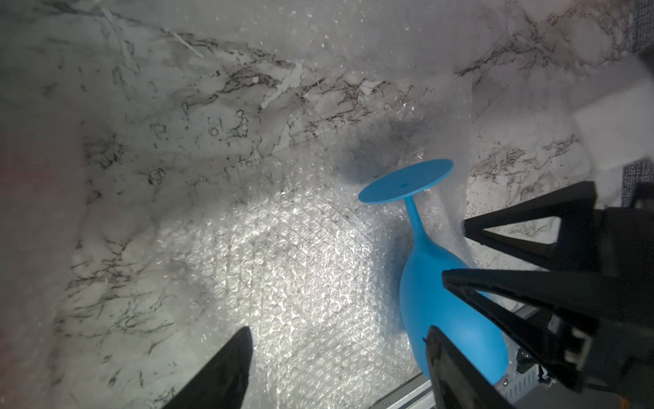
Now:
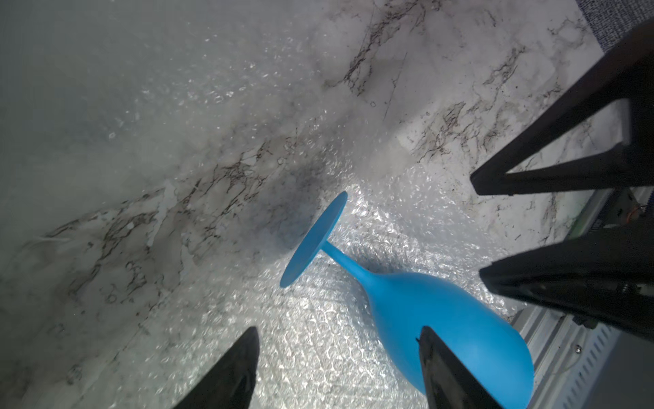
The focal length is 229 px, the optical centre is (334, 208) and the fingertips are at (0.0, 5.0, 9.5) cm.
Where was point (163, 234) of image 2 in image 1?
[277, 105]
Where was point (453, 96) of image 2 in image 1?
[521, 142]
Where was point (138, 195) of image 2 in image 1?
[273, 57]
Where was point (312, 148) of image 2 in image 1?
[413, 112]
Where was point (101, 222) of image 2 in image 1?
[234, 60]
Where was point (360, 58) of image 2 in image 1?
[477, 64]
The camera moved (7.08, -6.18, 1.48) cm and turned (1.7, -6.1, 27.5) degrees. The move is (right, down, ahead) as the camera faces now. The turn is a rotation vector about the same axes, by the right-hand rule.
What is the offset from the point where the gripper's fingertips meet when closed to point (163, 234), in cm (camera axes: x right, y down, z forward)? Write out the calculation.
Same point in image 1: (277, 105)
Lens distortion: small
With the camera's turn undone = (277, 105) rotated by (-1.7, 6.1, -27.5) degrees = (264, 146)
Shift in x = 264 - 163 = 101 px
Pixels from centre = 264 - 334 = -70 px
Depth = (focal length * move right - pixels from centre * move ahead) / shift = (229 * 7.08 - (-70) * 1.48) / 101 = (1621.32 - (-103.6)) / 101 = 1724.92 / 101 = 17.1 cm
Right of the camera ≈ -12.9 cm
Down from the camera ≈ 1.8 cm
Offset = (right, down, depth) - fingertips = (-12.9, 1.8, 17.1) - (0.0, 5.0, 9.5) = (-12.9, -3.2, 7.6) cm
Between the fingers? no
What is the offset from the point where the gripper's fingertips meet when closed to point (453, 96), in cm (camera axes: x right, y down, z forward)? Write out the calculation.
Same point in image 1: (521, 142)
Lens distortion: small
With the camera's turn undone = (521, 142) rotated by (-1.7, 6.1, -27.5) degrees = (505, 53)
Shift in x = 505 - 453 = 52 px
Pixels from centre = 505 - 334 = 171 px
Depth = (focal length * move right - pixels from centre * move ahead) / shift = (229 * 7.08 - 171 * 1.48) / 52 = (1621.32 - 253.08) / 52 = 1368.24 / 52 = 26.3 cm
Right of the camera ≈ 13.7 cm
Down from the camera ≈ -12.1 cm
Offset = (right, down, depth) - fingertips = (13.7, -12.1, 26.3) - (0.0, 5.0, 9.5) = (13.7, -17.1, 16.8) cm
Between the fingers? no
